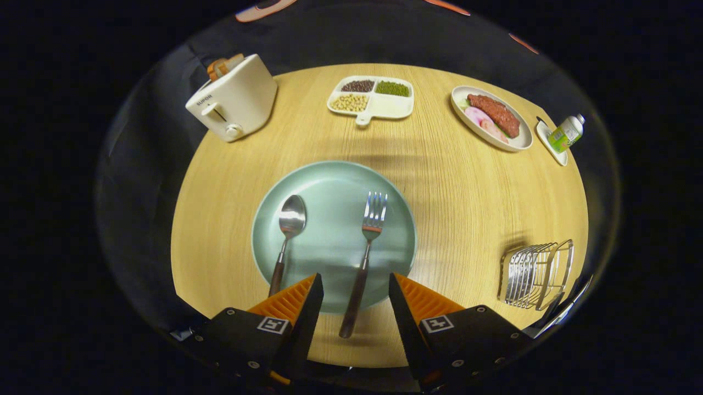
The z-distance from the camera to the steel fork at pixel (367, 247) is 0.222 meters.
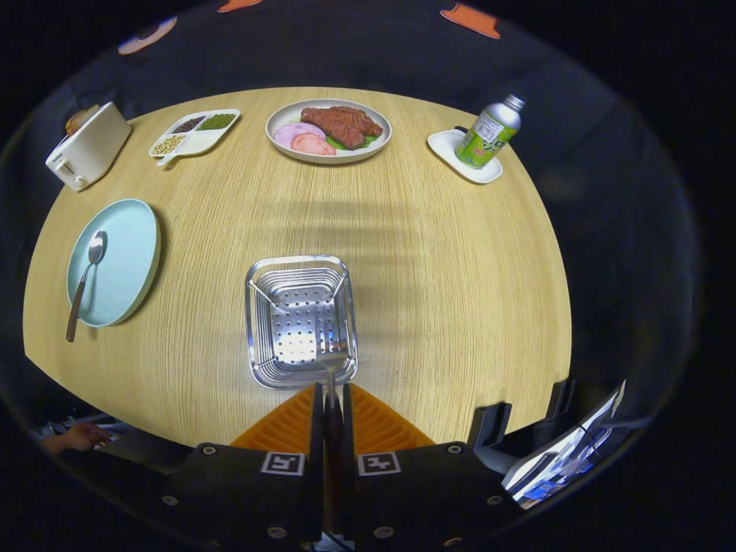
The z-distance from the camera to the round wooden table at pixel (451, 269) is 0.321 meters.
